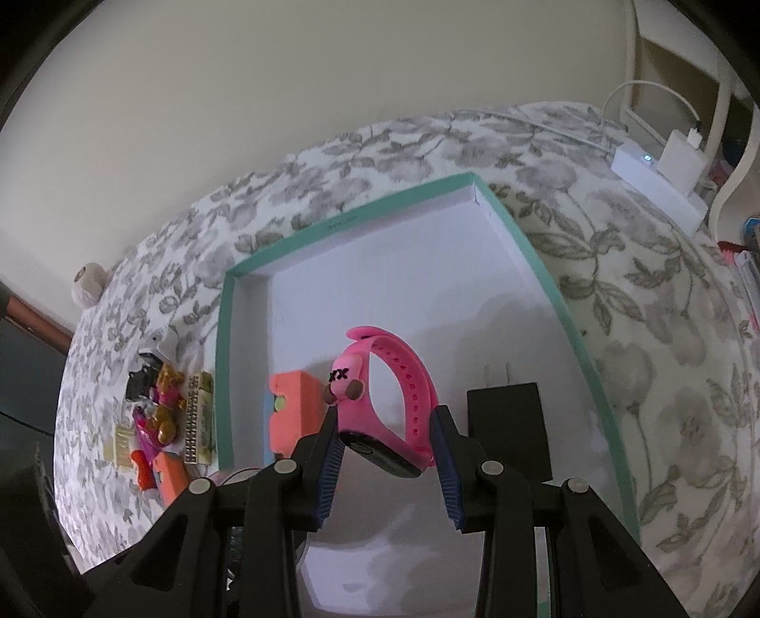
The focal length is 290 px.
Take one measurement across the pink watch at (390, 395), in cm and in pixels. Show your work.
Physical size ≈ 4.8 cm
Edges: (364, 456), (411, 348)
Apparent size = √((411 - 364)² + (456 - 348)²) = 118 px
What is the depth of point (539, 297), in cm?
17.0
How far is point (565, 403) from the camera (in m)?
0.145
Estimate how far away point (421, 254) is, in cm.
21.4
